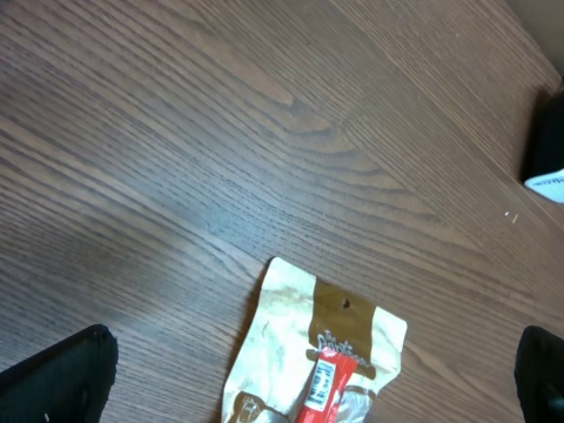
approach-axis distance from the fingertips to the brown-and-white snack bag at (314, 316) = 15.6 centimetres.
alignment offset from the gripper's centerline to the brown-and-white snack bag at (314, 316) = 0.2 centimetres right / 12.7 centimetres down.
